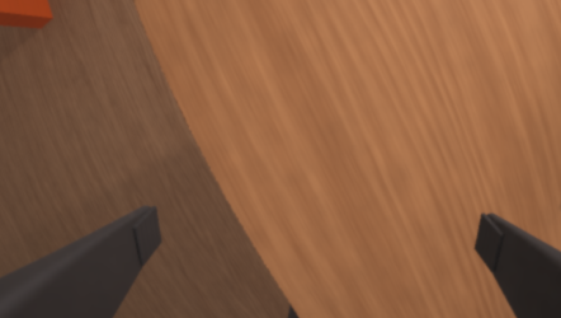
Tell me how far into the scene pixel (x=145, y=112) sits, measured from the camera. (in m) roughly 1.36 metres
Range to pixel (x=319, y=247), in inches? roughly 16 inches
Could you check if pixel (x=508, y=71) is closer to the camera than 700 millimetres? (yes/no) yes
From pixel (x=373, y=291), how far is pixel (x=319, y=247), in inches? roughly 3 inches
